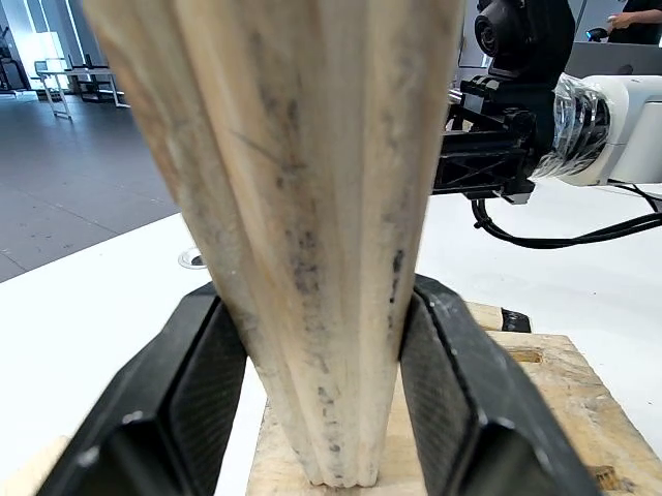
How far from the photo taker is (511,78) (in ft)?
0.553

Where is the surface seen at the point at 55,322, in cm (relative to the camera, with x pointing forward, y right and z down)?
(27.0, -23.8, 5.1)

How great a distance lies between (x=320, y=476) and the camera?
11.8 cm

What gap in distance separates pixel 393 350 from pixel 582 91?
0.205m

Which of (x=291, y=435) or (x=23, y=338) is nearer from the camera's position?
(x=291, y=435)

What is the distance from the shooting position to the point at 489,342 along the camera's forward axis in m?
0.059

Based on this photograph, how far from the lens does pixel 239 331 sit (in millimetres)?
75

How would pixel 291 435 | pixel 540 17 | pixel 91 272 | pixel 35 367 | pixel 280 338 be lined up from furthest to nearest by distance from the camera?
pixel 91 272 → pixel 35 367 → pixel 540 17 → pixel 291 435 → pixel 280 338

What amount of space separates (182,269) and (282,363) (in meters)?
0.307

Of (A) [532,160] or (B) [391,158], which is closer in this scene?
(B) [391,158]

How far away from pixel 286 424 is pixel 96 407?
5.6 centimetres

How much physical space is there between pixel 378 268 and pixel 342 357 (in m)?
0.027

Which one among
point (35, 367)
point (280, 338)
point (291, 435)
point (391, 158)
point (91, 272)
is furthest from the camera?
point (91, 272)

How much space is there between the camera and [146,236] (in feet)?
1.302

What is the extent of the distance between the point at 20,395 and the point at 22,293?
0.129m

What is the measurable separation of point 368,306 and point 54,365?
0.284 m

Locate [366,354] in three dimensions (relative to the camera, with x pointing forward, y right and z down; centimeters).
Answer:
(7.6, 0.9, 2.2)

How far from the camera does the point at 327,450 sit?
102 mm

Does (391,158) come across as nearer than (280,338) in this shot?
Yes

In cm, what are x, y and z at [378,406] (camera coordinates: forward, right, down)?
(9.0, 1.4, 4.1)

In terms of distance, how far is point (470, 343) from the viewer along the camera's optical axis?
2.29 inches

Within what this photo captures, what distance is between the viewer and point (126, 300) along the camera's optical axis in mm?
300

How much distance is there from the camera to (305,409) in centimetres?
9.0
